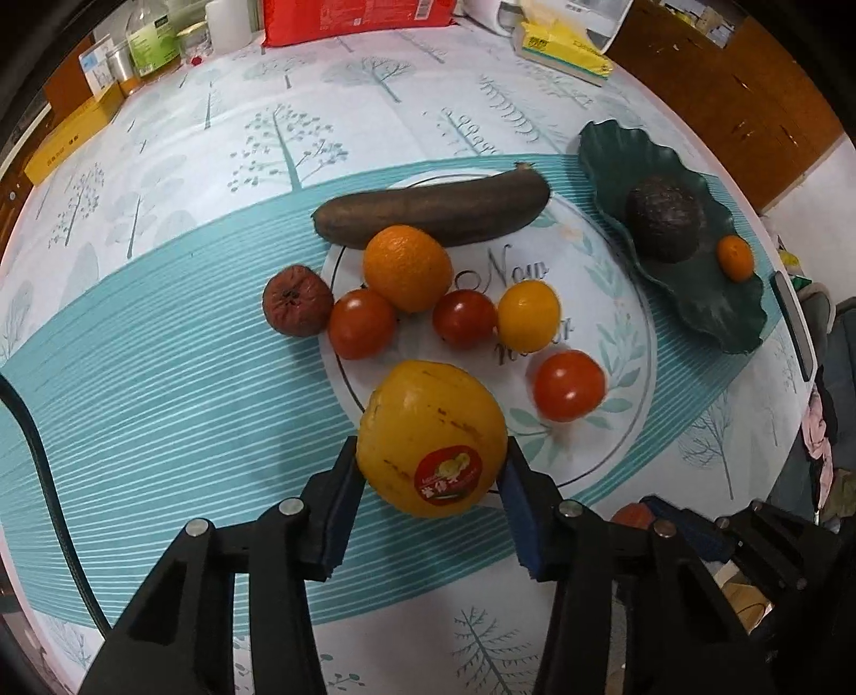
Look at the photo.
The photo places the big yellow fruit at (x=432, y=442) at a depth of 86 millimeters.
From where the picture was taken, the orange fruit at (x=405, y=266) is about 127 millimeters away.
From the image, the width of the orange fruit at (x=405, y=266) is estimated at 38 millimeters.
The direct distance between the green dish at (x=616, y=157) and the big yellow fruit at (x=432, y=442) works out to 296 millimeters.
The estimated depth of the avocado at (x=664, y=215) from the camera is 146 millimeters.
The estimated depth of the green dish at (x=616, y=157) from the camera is 216 millimeters.
